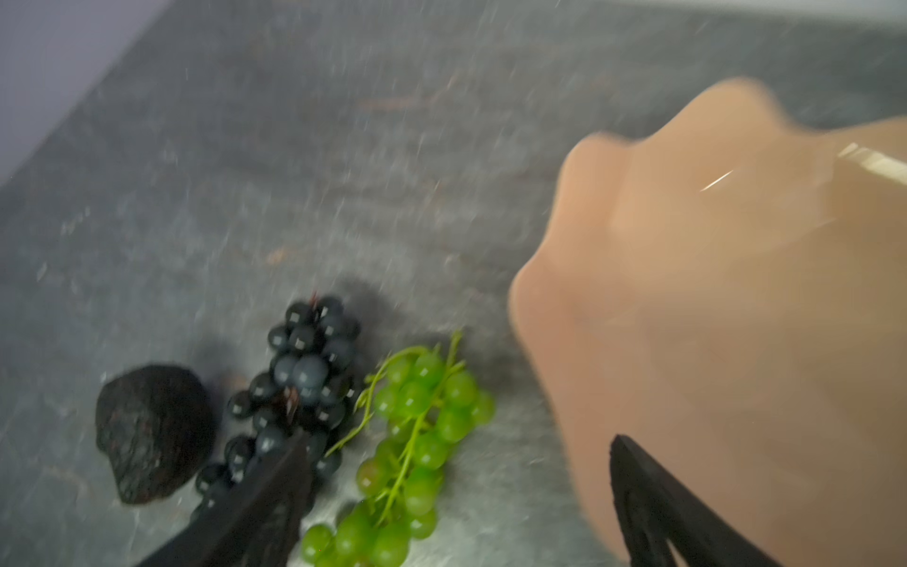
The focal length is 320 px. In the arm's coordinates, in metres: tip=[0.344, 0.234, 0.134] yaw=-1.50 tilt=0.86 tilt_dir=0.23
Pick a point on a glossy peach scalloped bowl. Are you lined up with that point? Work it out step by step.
Glossy peach scalloped bowl: pixel (710, 304)
Where the gripper would land, going straight down: (488, 429)
Error right in the image ≈ 0.147 m
Error up in the image ≈ 0.070 m
Image right, in the arm's axes = (cos(yaw), sin(yaw)) = (cos(-1.50), sin(-1.50)) = (0.071, -0.997)
Image up, in the arm's axes = (-sin(yaw), cos(yaw)) = (0.997, 0.071)
Move = error right × image right + error up × image up = 0.147 × (0.071, -0.997) + 0.070 × (0.997, 0.071) = (0.080, -0.142) m
Goal = tip + move = (0.344, 0.234) + (0.080, -0.142) = (0.424, 0.092) m
Length of the move = √(0.080² + (-0.142)²) = 0.163 m
Lined up (within 0.02 m)? 0.163 ≥ 0.02, so no
